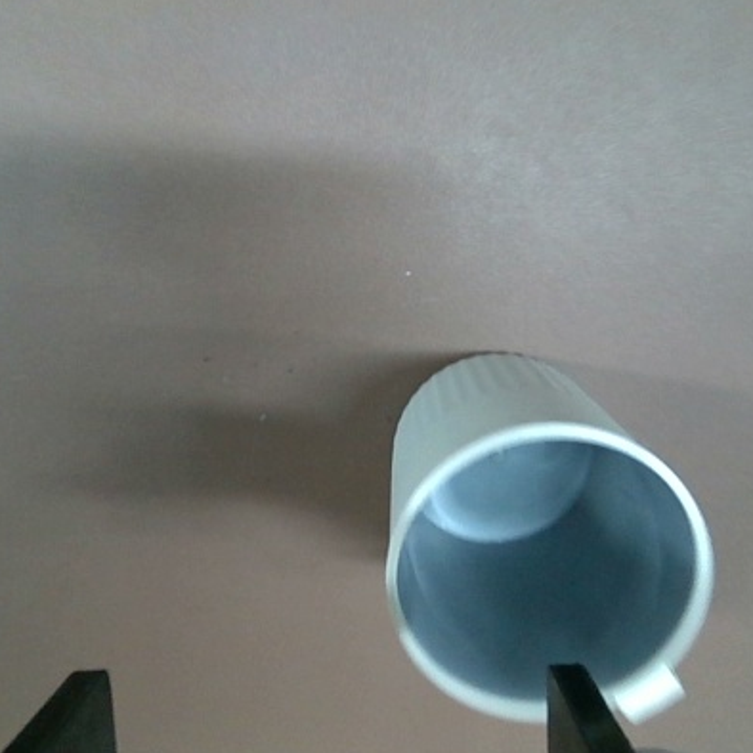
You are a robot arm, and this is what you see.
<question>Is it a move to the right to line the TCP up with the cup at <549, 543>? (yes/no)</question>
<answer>Yes.</answer>
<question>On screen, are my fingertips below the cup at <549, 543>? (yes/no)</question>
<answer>Yes.</answer>
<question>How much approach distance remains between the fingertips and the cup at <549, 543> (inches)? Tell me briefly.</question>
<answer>The approach depth from the fingertips to the cup at <549, 543> is about 4.0 in.</answer>
